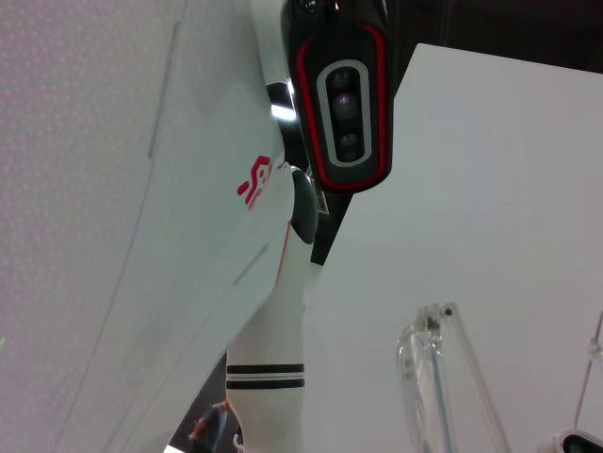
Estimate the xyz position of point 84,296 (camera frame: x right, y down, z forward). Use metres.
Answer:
(-0.079, 0.024, 0.202)

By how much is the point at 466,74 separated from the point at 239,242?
808 millimetres

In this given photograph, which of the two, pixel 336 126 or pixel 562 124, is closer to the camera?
pixel 336 126

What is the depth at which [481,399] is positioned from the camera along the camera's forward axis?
788 millimetres

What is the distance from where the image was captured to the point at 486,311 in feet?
2.75

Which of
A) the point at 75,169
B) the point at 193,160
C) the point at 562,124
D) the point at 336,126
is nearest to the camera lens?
the point at 75,169

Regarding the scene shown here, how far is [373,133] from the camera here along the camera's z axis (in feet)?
0.95

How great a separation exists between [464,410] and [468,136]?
439mm

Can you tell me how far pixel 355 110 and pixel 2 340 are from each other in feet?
0.58

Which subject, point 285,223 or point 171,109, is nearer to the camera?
point 171,109

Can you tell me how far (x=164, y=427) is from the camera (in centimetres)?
32.7

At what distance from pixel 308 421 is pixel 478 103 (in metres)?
0.59

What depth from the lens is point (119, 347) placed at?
23.7cm

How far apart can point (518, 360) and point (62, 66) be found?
769mm

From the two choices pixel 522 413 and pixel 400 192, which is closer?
pixel 522 413

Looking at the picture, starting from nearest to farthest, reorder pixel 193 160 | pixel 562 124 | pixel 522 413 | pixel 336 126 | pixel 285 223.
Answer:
pixel 193 160 → pixel 336 126 → pixel 285 223 → pixel 522 413 → pixel 562 124

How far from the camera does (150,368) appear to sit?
0.27 meters

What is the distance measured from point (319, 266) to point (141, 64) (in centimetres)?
74.9

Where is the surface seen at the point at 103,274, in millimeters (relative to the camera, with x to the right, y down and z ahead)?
(-74, 17, 206)

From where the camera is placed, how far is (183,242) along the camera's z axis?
0.25 metres

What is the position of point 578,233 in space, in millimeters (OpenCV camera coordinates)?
(401, 9, 856)

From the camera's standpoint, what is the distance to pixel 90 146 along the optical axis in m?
0.18

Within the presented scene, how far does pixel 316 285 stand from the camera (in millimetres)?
908
